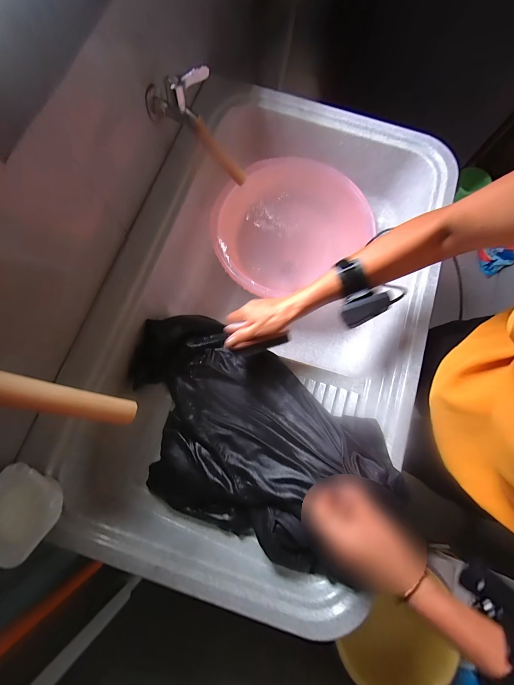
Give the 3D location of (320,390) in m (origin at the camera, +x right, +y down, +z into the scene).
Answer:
(0.115, 0.087, 0.482)

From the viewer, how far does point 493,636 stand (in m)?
0.232

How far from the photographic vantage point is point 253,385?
493mm

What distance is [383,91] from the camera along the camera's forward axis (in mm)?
1343

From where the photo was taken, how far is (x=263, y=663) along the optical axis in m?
0.629

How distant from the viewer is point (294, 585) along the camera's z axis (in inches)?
15.46

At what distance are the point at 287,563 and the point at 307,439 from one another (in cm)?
18.0

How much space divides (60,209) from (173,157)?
38.5 cm

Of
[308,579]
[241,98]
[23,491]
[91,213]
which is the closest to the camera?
[23,491]

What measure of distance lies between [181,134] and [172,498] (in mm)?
626

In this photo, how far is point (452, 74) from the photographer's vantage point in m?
1.246

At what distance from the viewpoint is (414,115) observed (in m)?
1.460

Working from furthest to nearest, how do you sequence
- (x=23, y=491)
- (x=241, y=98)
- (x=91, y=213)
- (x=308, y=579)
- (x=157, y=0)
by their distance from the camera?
(x=157, y=0) > (x=91, y=213) > (x=241, y=98) > (x=308, y=579) > (x=23, y=491)

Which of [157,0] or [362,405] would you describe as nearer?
[362,405]

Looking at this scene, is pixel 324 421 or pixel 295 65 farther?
pixel 295 65

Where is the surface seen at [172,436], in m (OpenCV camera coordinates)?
(-0.150, 0.168, 0.472)

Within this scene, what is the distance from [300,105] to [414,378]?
0.599 metres

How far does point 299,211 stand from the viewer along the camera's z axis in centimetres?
62.9

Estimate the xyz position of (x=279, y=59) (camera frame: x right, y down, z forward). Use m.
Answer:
(0.094, -1.178, 1.101)

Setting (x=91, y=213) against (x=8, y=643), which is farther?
(x=91, y=213)

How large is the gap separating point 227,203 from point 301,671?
3.593ft

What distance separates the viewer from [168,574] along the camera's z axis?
371 millimetres

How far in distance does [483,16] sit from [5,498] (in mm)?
2003
